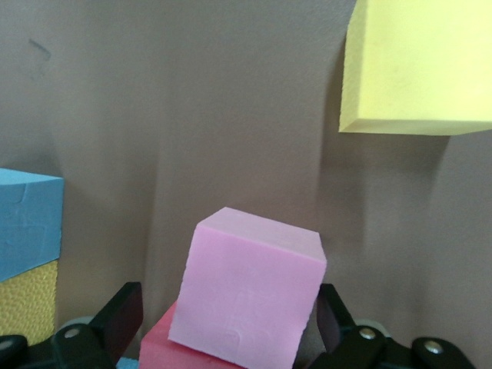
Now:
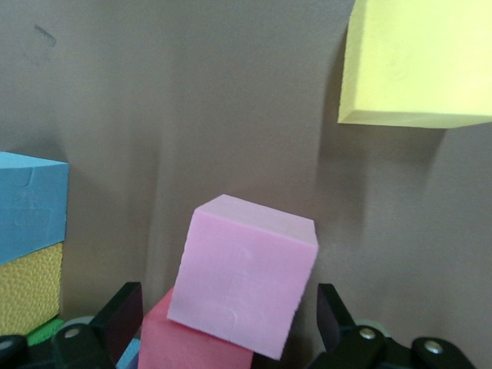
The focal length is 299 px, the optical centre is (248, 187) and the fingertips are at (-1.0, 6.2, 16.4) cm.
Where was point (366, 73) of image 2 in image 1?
[369, 80]
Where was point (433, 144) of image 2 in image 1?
[437, 152]
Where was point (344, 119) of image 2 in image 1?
[345, 128]
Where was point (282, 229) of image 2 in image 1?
[288, 243]
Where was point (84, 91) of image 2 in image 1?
[79, 105]
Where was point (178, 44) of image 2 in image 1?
[175, 55]
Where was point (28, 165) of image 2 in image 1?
[21, 181]
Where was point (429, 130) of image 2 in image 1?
[433, 137]
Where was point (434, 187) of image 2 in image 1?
[440, 196]
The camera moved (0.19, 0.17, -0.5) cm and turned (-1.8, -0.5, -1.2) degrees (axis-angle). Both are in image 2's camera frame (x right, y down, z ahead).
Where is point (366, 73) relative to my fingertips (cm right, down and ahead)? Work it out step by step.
Match in image 1: (369, 80)
Lens distortion: small, but there's too little parallax to triangulate reliably
Estimated depth ~ 12.0 cm
Right of the camera = (x - centre x) * depth / focal length = (366 - 248) * 12.0 / 299 = 4.7 cm
Down from the camera = (y - centre y) * depth / focal length = (73 - 187) * 12.0 / 299 = -4.6 cm
From the fingertips = (right, down, depth) - fingertips = (4.7, -4.6, 12.0) - (-1.0, 6.2, 16.4) = (5.7, -10.8, -4.4) cm
Would the fingertips close on that exact spot? no
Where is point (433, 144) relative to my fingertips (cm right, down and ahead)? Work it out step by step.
Match in image 1: (437, 152)
Lens distortion: small
With the camera's turn undone = (437, 152) rotated by (1.8, 0.5, 1.2) degrees = (442, 146)
Shift in x = 442 - 433 = 9 px, too small to triangulate
Estimated depth ~ 17.3 cm
Right of the camera = (x - centre x) * depth / focal length = (433 - 248) * 17.3 / 299 = 10.7 cm
Down from the camera = (y - centre y) * depth / focal length = (144 - 187) * 17.3 / 299 = -2.5 cm
From the fingertips = (right, down, depth) - fingertips = (10.7, -2.5, 17.3) - (-1.0, 6.2, 16.4) = (11.7, -8.7, 0.9) cm
Would the fingertips close on that exact spot? no
